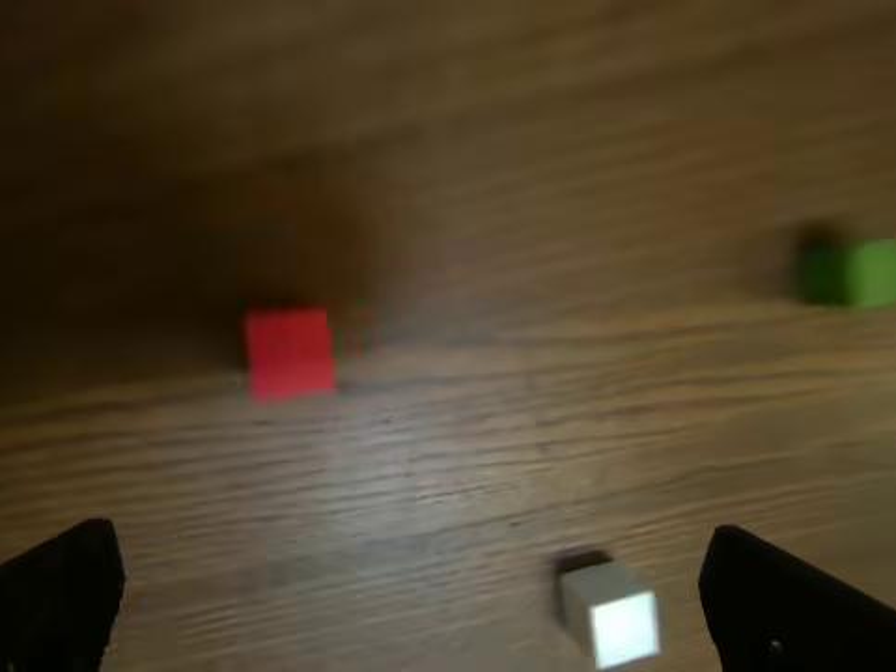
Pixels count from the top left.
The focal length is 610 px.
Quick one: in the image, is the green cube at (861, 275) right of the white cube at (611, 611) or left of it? right
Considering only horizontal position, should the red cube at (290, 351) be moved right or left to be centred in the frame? right
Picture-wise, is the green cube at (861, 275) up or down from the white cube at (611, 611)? up
